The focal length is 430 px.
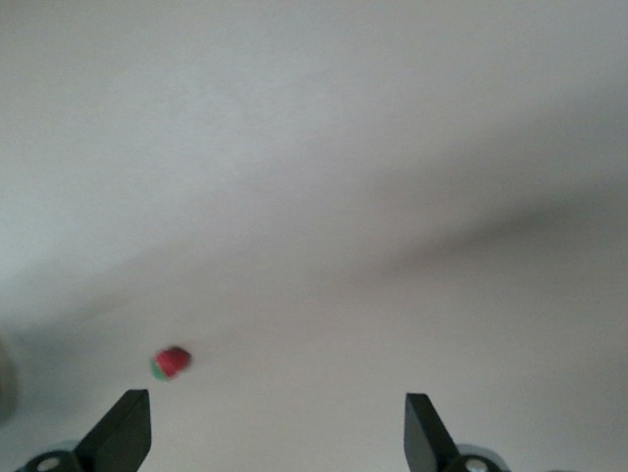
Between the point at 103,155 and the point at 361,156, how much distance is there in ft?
0.835

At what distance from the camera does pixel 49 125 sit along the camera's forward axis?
1.406 ft

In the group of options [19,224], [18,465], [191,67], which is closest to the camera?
[191,67]

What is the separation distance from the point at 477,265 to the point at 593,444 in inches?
8.72

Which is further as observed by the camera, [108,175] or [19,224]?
[19,224]

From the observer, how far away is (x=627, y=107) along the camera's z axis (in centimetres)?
34.7

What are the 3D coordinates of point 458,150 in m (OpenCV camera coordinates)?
(0.125, -0.073, 0.376)

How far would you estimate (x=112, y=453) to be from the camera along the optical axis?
0.119 meters

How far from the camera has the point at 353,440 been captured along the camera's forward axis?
1.533 ft

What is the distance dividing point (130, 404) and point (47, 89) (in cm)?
40.1

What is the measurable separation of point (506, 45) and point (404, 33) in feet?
0.268

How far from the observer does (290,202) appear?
411 mm

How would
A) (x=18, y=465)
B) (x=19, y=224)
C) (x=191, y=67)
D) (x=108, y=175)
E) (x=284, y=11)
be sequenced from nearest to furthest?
(x=284, y=11), (x=191, y=67), (x=108, y=175), (x=19, y=224), (x=18, y=465)

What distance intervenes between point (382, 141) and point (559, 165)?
0.150 metres

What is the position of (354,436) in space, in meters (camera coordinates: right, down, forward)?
(0.044, 0.218, 0.466)

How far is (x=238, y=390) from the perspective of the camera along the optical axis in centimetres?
47.4

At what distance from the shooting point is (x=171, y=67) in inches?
15.57

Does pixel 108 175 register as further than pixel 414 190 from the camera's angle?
Yes

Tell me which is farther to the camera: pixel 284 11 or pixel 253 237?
pixel 253 237

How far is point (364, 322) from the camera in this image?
0.430 meters

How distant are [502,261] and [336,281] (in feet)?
0.504

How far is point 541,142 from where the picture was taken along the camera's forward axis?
0.364m

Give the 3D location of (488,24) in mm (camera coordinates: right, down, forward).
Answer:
(139, -169, 347)
